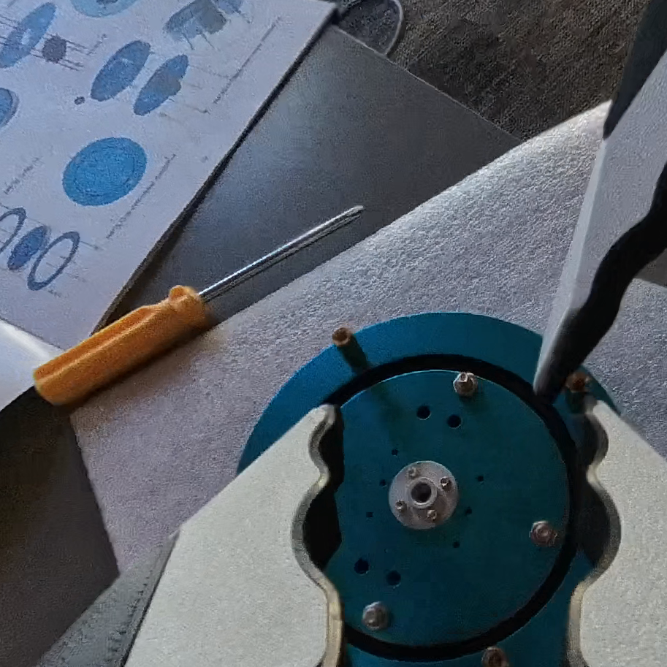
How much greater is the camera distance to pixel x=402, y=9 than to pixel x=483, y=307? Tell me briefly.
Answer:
1280 mm, approximately.
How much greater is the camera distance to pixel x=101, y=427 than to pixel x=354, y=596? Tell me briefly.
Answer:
94 mm, approximately.
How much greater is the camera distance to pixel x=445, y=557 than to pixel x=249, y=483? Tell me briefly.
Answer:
43 mm, approximately.
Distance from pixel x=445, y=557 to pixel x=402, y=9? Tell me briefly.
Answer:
Roughly 1549 mm in a straight line.
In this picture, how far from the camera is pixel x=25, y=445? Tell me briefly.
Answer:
About 257 mm from the camera.
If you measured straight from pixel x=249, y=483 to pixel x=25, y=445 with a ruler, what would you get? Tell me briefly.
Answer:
Approximately 183 mm.
